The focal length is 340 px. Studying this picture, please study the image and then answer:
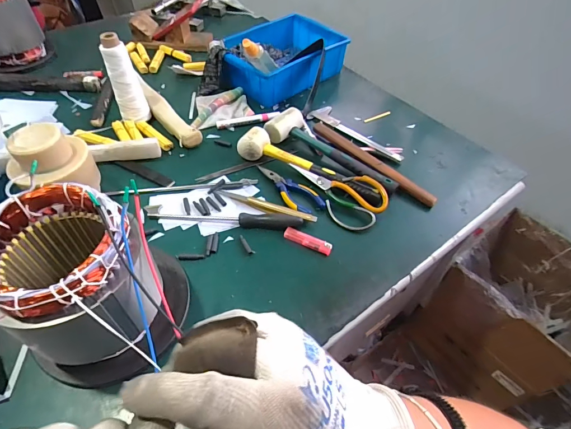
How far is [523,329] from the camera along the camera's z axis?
0.85 meters

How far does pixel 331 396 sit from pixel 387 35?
153.0 cm

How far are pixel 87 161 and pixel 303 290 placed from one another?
398 millimetres

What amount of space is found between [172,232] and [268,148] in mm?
241

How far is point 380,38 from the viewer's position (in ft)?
4.68

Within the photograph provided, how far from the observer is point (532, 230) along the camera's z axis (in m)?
1.09

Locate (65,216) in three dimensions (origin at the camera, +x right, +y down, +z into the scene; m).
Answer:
(-0.248, 0.003, 0.385)

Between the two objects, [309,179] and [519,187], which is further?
[519,187]

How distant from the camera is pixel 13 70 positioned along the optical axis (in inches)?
34.18

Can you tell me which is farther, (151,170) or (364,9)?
(364,9)

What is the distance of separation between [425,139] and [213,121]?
0.54 m

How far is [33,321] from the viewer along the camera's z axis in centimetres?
30.8

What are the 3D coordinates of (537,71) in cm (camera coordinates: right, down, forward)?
(61.1, -34.6, 83.6)

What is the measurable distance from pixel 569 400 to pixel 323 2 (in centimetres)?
187.9

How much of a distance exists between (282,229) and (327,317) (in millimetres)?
159

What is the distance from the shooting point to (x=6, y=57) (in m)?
0.85

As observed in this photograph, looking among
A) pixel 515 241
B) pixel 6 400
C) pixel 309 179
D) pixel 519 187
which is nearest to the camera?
pixel 6 400

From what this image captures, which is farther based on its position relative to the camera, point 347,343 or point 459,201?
point 347,343

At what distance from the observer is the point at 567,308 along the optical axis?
1.11m

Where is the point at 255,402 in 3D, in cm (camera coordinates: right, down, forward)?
(-1.3, 8.2, 14.7)

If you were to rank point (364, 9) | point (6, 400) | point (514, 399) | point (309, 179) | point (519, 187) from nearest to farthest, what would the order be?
point (6, 400) → point (309, 179) → point (519, 187) → point (514, 399) → point (364, 9)

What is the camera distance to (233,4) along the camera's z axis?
46.81 inches

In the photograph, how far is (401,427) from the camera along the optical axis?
0.20 meters
